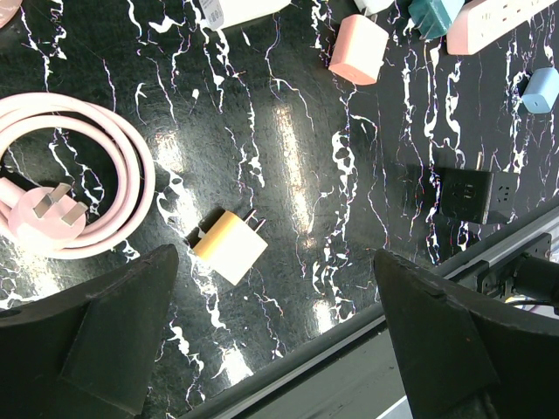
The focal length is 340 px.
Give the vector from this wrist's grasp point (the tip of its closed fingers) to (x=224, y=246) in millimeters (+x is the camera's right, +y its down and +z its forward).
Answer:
(-40, 6, 106)

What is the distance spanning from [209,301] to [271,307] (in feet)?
0.207

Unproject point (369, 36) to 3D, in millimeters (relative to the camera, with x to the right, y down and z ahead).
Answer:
(74, -148, 283)

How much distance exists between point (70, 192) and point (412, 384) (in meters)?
0.223

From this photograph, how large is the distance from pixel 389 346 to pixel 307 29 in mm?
366

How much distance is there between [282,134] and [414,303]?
21.1 cm

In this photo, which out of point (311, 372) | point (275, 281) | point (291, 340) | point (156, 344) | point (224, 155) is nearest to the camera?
point (156, 344)

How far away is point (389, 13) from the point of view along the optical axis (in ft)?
1.061

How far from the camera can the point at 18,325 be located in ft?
0.201

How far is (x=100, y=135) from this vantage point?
0.712 ft

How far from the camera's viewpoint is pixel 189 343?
286 millimetres

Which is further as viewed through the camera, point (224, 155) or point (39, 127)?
point (224, 155)

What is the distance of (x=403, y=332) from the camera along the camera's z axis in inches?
4.56

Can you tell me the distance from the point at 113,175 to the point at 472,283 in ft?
1.610

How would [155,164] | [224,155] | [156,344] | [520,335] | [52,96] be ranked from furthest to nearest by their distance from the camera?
[224,155]
[155,164]
[52,96]
[156,344]
[520,335]

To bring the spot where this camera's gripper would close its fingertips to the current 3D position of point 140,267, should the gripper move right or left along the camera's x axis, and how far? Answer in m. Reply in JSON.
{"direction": "left", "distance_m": 0.045}

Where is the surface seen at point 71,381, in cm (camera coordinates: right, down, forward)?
(-4.6, 3.7, 7.3)

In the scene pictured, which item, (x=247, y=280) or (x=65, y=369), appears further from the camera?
(x=247, y=280)

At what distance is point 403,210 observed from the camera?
38.8 cm

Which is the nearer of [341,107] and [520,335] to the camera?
[520,335]

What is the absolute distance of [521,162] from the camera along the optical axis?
19.57 inches

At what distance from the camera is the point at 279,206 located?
30.4 cm

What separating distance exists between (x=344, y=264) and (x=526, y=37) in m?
0.391

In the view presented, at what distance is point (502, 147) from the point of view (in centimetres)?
46.6

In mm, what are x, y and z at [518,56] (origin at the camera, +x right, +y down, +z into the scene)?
(312, -205, 442)

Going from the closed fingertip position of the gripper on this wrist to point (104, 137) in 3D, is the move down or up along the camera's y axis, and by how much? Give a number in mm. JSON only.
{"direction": "up", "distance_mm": 68}

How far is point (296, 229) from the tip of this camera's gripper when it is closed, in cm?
17.0
